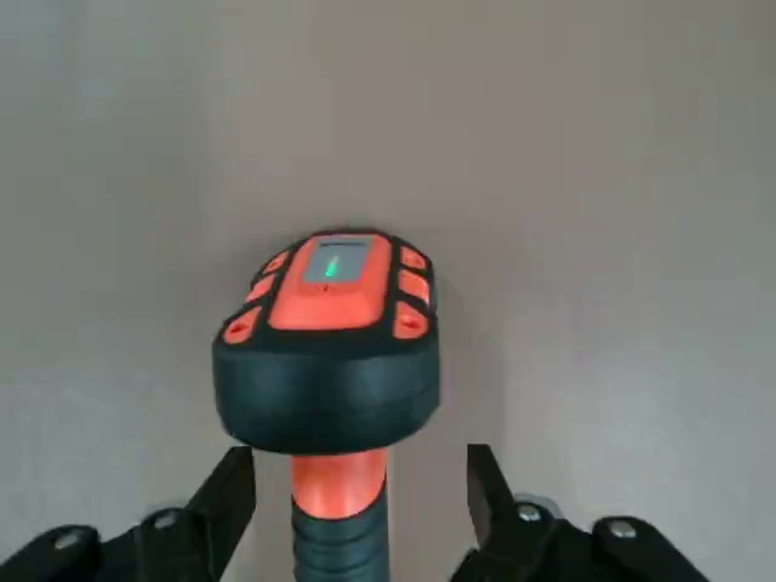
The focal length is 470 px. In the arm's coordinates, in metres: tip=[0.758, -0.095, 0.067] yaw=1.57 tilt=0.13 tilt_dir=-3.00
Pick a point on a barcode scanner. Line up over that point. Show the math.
Barcode scanner: at (330, 352)
Spot straight below the gripper: (363, 457)
Offset right in the image: about -0.006 m
Offset up in the image: about 0.039 m
Image right, in the arm's axes = (cos(yaw), sin(yaw)) = (cos(1.57), sin(1.57)) = (0.001, 1.000)
Image up, in the arm's axes = (-sin(yaw), cos(yaw)) = (-1.000, 0.001)
Move = offset right * image right + offset up * image up = -0.006 * (0.001, 1.000) + 0.039 * (-1.000, 0.001) = (-0.039, -0.006) m
New position = tip + move = (0.758, -0.095) + (-0.039, -0.006) = (0.719, -0.101) m
Distance to move = sqrt((-0.039)^2 + (-0.006)^2) = 0.039 m
Already lined up (within 0.02 m)? 0.039 >= 0.02, so no
